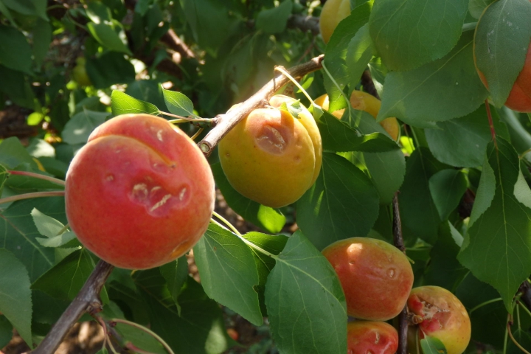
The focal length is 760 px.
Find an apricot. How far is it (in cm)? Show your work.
Location: (139, 192)
Opposite edges: (139, 114), (139, 268)
Size in pixels = 268 - 114 = 154 px
Physical size ≈ 4.9 cm
Depth = focal length * physical size / size in pixels = 760 * 4.9 / 154 = 24.2 cm
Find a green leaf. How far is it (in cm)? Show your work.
Location: (435, 88)
Opposite edges: (377, 116), (475, 69)
Size in pixels = sqrt((475 - 377)^2 + (116 - 69)^2) = 109 px
Physical size ≈ 4.5 cm
Depth = focal length * physical size / size in pixels = 760 * 4.5 / 109 = 31.4 cm
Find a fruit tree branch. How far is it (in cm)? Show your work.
Location: (254, 103)
Opposite edges: (199, 146), (323, 54)
Size in pixels = sqrt((323 - 199)^2 + (146 - 54)^2) = 154 px
Physical size ≈ 6.1 cm
Depth = focal length * physical size / size in pixels = 760 * 6.1 / 154 = 30.1 cm
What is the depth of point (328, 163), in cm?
36.4
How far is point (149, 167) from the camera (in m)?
0.24
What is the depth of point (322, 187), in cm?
36.9
